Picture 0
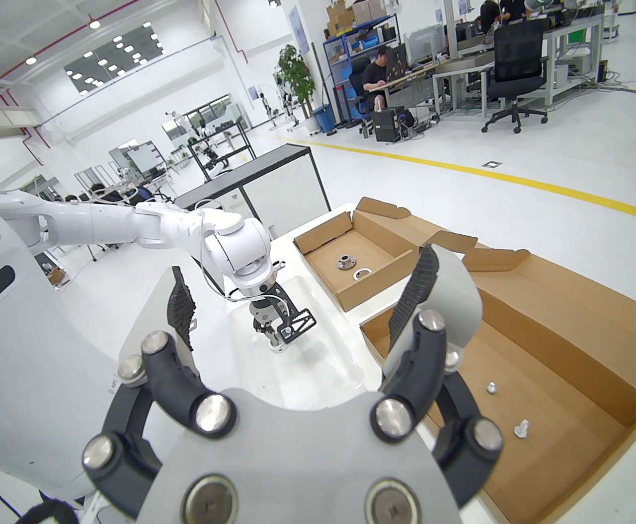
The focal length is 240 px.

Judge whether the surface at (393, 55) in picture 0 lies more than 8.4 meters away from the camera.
No.

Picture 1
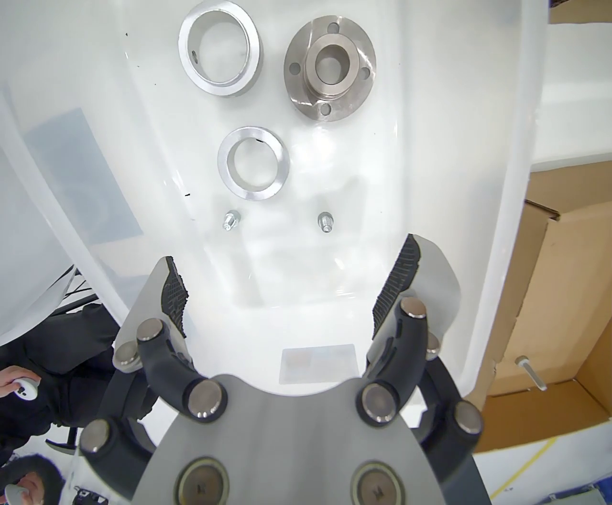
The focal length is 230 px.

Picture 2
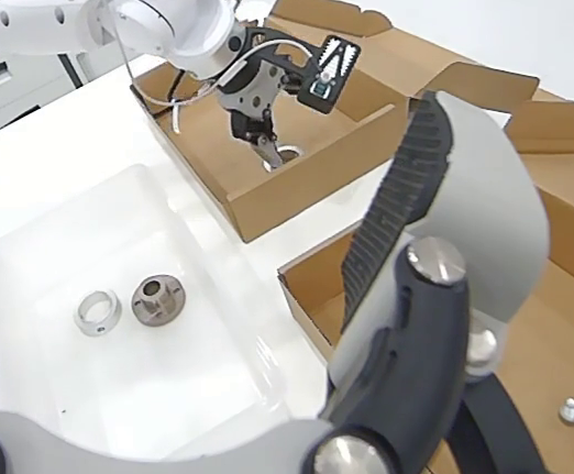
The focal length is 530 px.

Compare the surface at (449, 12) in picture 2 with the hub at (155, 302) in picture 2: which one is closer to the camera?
The hub at (155, 302) in picture 2 is in front.

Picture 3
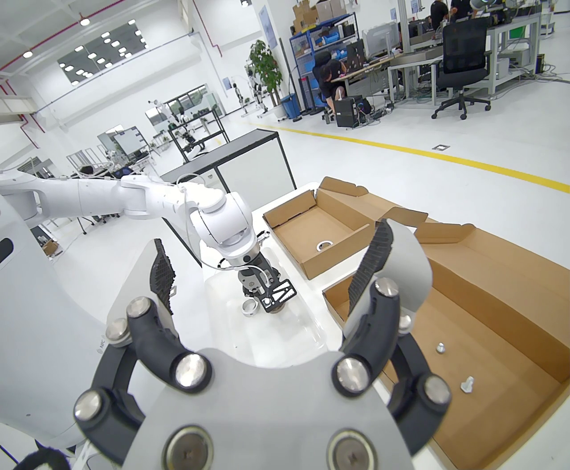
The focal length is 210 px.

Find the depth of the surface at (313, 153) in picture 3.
The depth is 3.30 meters.

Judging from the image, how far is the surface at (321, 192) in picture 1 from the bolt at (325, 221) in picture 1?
Roughly 0.02 meters.

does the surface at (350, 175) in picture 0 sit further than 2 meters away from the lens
Yes.

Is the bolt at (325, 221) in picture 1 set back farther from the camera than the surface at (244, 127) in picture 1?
Yes.

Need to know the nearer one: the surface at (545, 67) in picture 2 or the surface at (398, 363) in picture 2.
The surface at (398, 363) in picture 2, by the look of it.

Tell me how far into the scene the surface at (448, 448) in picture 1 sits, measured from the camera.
Estimated at 0.06 meters.

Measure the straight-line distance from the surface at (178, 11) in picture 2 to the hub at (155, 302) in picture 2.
Somewhere around 0.28 meters.

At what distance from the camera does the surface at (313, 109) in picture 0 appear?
Estimated at 5.38 meters.

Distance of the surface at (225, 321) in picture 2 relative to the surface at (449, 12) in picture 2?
Somewhere around 1.89 meters.

